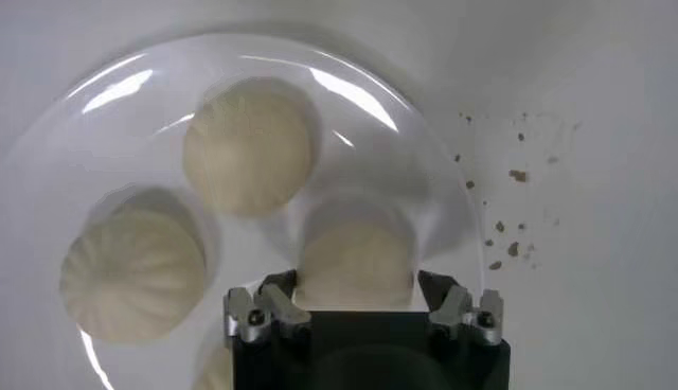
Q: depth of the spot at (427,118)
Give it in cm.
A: ~25.2 centimetres
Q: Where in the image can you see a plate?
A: (118,127)
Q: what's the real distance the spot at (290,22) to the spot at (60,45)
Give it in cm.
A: ~15.0 centimetres
